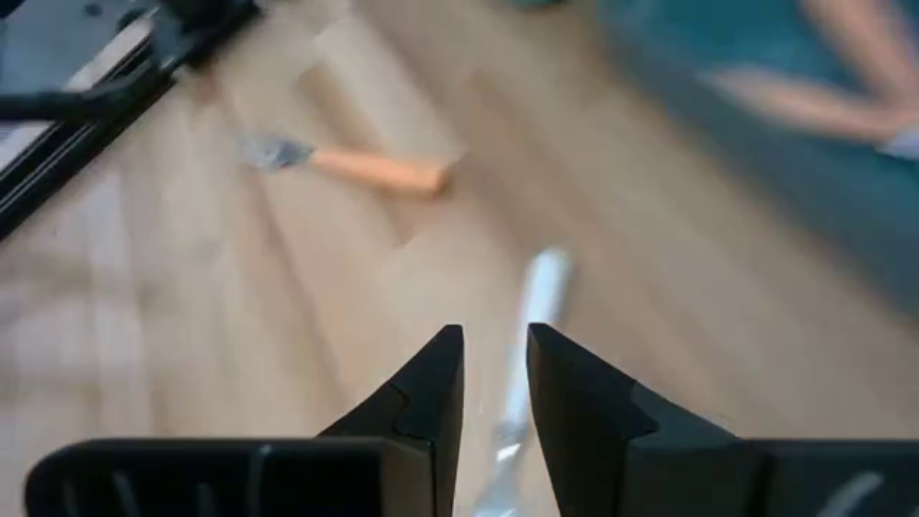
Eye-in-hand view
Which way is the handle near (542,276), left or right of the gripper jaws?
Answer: Right
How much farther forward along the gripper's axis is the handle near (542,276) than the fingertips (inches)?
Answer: 4.5 in
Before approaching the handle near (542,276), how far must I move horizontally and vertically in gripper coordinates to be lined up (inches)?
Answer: 1.2 in right, 1.2 in down
